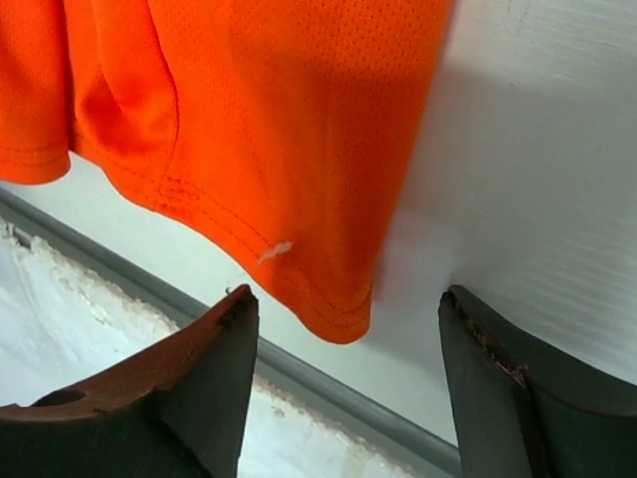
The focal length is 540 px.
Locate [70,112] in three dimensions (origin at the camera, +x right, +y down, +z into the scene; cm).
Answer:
(-9.0, -4.6, 19.8)

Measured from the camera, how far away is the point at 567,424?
0.203 ft

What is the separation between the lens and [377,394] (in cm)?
19.6

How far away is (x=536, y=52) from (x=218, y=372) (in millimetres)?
88

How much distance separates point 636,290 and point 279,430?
174 millimetres

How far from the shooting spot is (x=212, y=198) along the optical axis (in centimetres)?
17.1

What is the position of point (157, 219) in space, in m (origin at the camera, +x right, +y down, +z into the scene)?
(-0.064, -0.008, 0.220)

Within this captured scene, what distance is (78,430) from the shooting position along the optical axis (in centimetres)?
5.5

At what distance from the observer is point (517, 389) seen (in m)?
0.081

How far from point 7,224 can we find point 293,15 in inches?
10.43

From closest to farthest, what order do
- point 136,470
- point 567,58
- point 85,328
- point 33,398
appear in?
point 136,470
point 567,58
point 85,328
point 33,398

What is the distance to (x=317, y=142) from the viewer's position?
0.124 meters

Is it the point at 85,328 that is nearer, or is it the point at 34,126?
the point at 34,126

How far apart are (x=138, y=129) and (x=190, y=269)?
72 millimetres

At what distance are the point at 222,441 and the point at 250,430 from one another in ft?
0.536

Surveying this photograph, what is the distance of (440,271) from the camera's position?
146 mm

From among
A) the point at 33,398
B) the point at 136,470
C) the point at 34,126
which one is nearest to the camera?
the point at 136,470

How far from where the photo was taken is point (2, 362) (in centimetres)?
50.1

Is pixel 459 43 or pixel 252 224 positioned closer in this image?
pixel 459 43

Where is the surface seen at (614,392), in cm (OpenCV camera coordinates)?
(4.1, 2.1, 7.2)

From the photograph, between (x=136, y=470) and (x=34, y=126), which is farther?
(x=34, y=126)

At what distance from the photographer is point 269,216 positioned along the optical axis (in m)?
0.155
